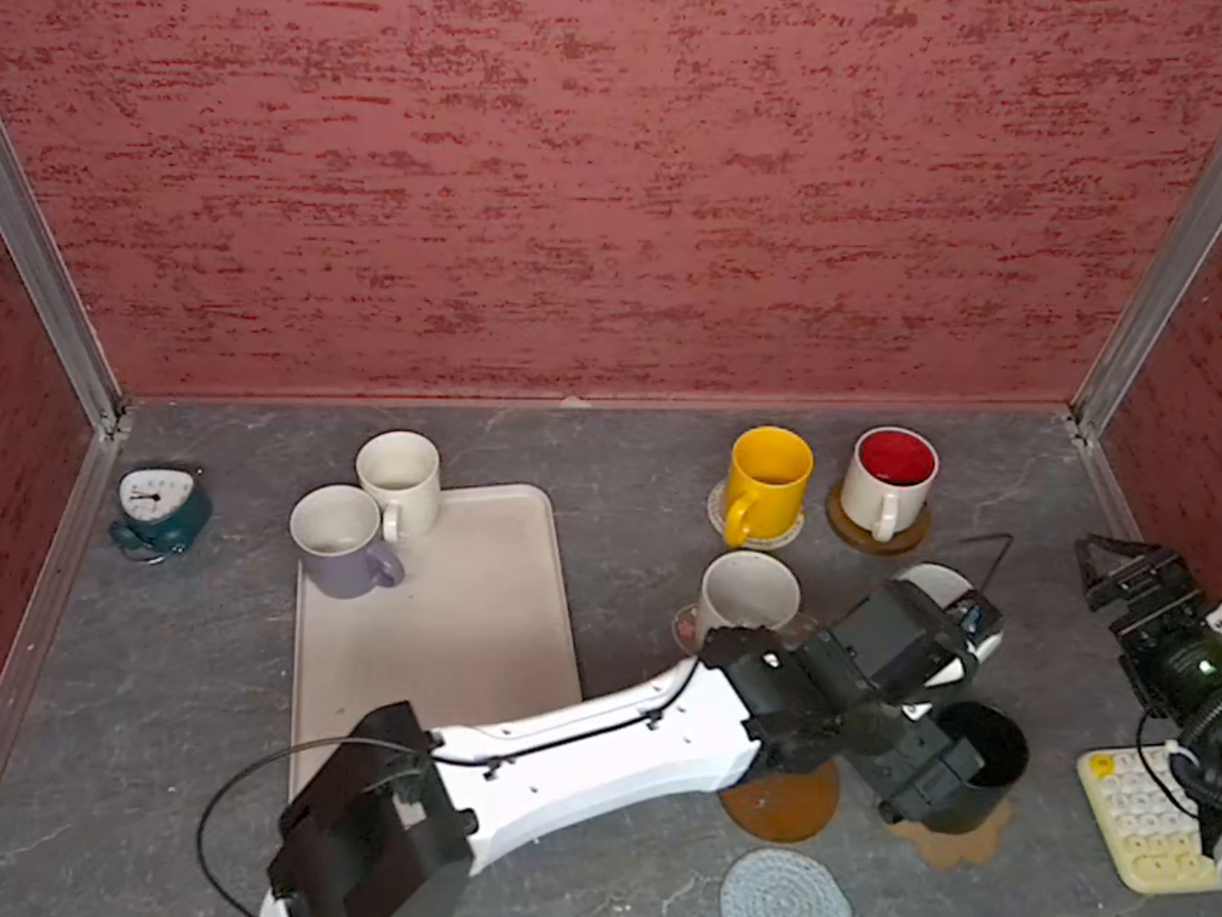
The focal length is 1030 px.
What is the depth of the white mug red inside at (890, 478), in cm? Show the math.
Opposite edges: (872, 531), (907, 424)
Actual size ≈ 12.3 cm
Size in the image = √((907 − 872)² + (531 − 424)²) = 113 px
Distance = focal length × actual size / size in the image = 1030 × 12.3 / 113 = 112.1 cm
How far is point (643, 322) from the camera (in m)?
1.169
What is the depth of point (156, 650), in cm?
103.0
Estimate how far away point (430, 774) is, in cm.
50.8
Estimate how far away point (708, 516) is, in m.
1.134
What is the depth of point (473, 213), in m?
1.060
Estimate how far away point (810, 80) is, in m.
0.943
